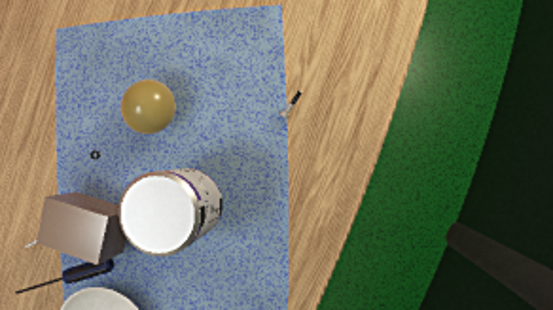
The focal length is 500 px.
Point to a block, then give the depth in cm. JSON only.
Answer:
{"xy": [82, 227], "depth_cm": 45.9}

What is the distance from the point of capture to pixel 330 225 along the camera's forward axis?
510 mm

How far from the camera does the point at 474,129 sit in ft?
4.062

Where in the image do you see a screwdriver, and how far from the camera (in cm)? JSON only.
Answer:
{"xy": [78, 273], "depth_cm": 51.4}

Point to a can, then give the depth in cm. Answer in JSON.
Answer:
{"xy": [169, 210], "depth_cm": 41.1}

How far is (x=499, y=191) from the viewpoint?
1018 millimetres

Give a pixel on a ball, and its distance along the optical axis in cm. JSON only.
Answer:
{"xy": [148, 106], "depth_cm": 46.9}

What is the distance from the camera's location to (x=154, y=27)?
0.525 meters

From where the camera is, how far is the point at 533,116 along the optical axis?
95.9 centimetres

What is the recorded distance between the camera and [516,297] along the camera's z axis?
2.468 ft

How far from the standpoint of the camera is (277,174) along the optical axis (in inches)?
20.24

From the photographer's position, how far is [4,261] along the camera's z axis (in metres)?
0.541
